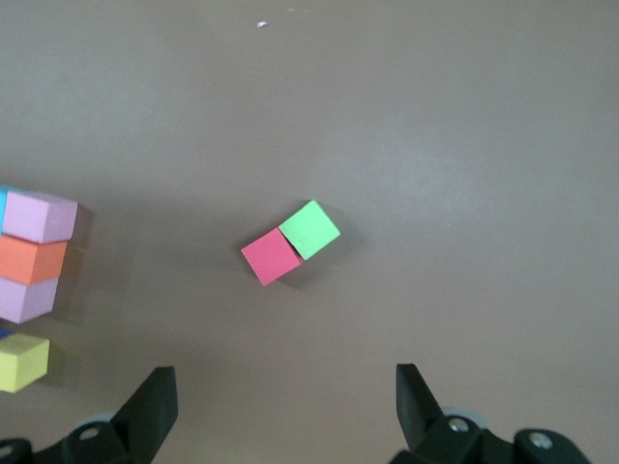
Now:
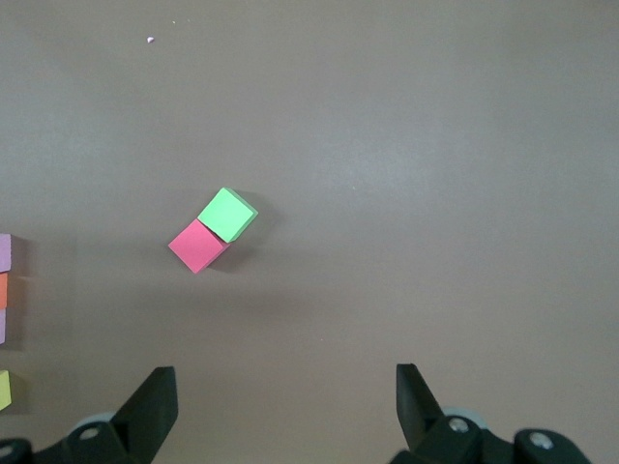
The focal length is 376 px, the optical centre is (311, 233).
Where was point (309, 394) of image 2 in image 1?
[353, 432]
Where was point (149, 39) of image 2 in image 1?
[260, 23]
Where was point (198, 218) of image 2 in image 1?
[279, 228]
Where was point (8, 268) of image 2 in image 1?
[69, 237]
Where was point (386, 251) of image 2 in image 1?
[469, 299]
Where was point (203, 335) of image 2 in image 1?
[253, 347]
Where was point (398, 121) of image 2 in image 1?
[514, 161]
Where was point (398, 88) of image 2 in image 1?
[522, 125]
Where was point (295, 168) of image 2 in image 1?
[389, 191]
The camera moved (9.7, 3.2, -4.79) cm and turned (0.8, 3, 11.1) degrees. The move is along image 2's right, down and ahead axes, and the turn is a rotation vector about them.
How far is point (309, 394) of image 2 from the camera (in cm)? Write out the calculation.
Match in image 1: (353, 432)
Lens distortion: small
Without the rotation = (353, 432) rotated by (-0.8, -3, -11.1) degrees = (371, 427)
Disparity in x = 371 - 309 = 62 px
Pixels from centre = 371 - 311 = 60 px
Depth = (focal length * move right - pixels from centre * move ahead) / disparity = (376 * 9.7 - 60 * (-4.79)) / 62 = (3647.2 - (-287.4)) / 62 = 3934.6 / 62 = 63.5 cm
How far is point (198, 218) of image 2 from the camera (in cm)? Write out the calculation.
Match in image 1: (279, 228)
Lens distortion: small
Without the rotation = (279, 228) rotated by (-0.8, -3, -11.1) degrees = (259, 241)
Disparity in x = 259 - 198 = 61 px
Pixels from centre = 259 - 311 = -52 px
Depth = (focal length * move right - pixels from centre * move ahead) / disparity = (376 * 9.7 - (-52) * (-4.79)) / 61 = (3647.2 - 249.08) / 61 = 3398.12 / 61 = 55.7 cm
